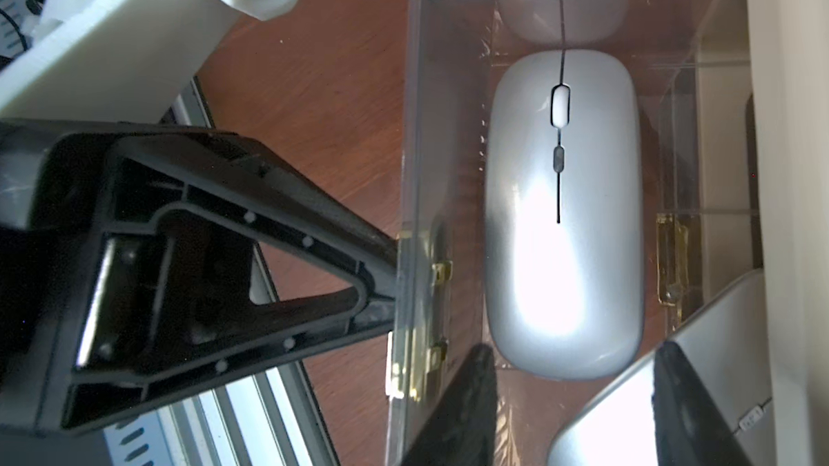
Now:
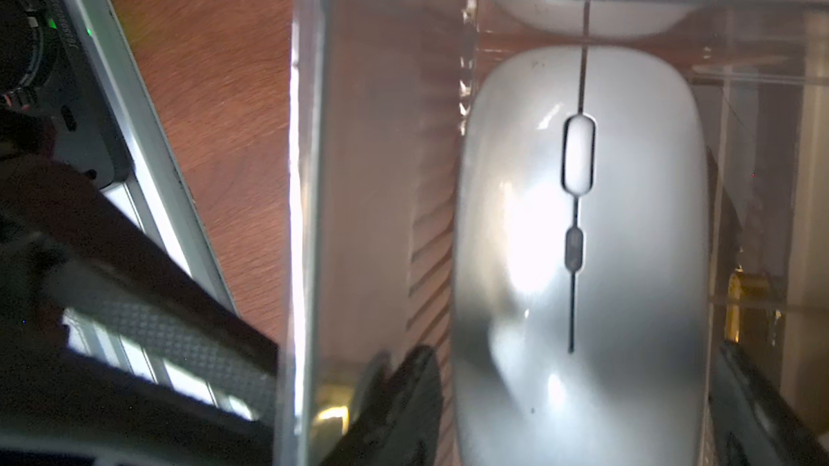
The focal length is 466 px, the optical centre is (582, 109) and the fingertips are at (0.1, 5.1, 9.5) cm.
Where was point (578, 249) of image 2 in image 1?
[561, 159]
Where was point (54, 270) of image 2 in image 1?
[267, 174]
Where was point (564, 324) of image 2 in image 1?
[553, 205]
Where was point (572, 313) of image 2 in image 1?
[558, 198]
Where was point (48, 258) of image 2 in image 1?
[264, 169]
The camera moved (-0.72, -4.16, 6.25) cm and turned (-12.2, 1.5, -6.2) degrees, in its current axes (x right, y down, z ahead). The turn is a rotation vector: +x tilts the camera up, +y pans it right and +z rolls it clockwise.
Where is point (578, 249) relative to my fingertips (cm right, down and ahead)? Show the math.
Match in image 1: (561, 159)
Lens distortion: small
With the camera's turn undone = (561, 159) rotated by (12.2, -1.5, 6.2) degrees = (549, 56)
Shift in y = 56 - 249 = -193 px
Pixels from centre = 56 - 109 = -53 px
Depth = (focal length × move down - pixels from centre × move ahead) / shift = (466 × (-4.16) - (-53) × 6.25) / (-193) = (-1938.56 - (-331.25)) / (-193) = -1607.31 / (-193) = 8.3 cm
Right of the camera ≈ -0.1 cm
Down from the camera ≈ 2.3 cm
Offset = (right, down, depth) - fingertips = (-0.1, 2.3, 8.3) - (0.1, 5.1, 9.5) = (-0.2, -2.8, -1.2) cm
Would the fingertips close on that exact spot? no
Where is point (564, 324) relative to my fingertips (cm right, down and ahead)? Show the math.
Match in image 1: (553, 205)
Lens distortion: small
With the camera's turn undone = (553, 205) rotated by (12.2, -1.5, 6.2) degrees = (537, 100)
Shift in y = 100 - 324 = -224 px
Pixels from centre = 100 - 109 = -9 px
Depth = (focal length × move down - pixels from centre × move ahead) / shift = (466 × (-4.16) - (-9) × 6.25) / (-224) = (-1938.56 - (-56.25)) / (-224) = -1882.31 / (-224) = 8.4 cm
Right of the camera ≈ -0.3 cm
Down from the camera ≈ 3.6 cm
Offset = (right, down, depth) - fingertips = (-0.3, 3.6, 8.4) - (0.1, 5.1, 9.5) = (-0.4, -1.5, -1.1) cm
Would the fingertips close on that exact spot? maybe
